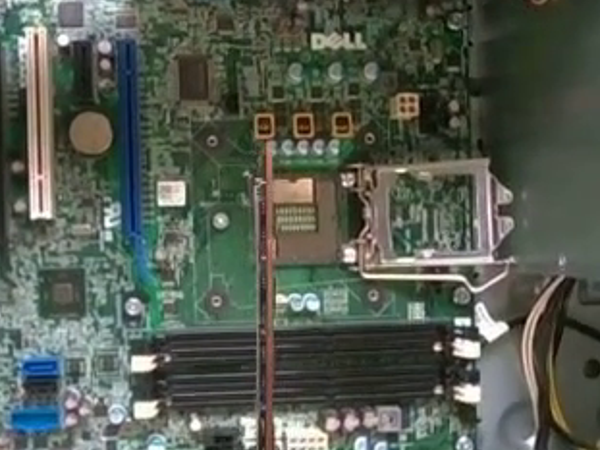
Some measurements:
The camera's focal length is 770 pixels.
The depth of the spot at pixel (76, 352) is 34.5 centimetres.
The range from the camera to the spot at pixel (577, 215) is 30.2 centimetres.
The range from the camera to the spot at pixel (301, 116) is 35.6 centimetres.
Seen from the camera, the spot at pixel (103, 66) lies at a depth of 33.9 centimetres.
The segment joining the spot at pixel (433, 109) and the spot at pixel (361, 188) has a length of 5.2 centimetres.
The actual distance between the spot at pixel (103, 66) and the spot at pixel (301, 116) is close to 9.4 centimetres.
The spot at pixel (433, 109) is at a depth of 37.3 centimetres.
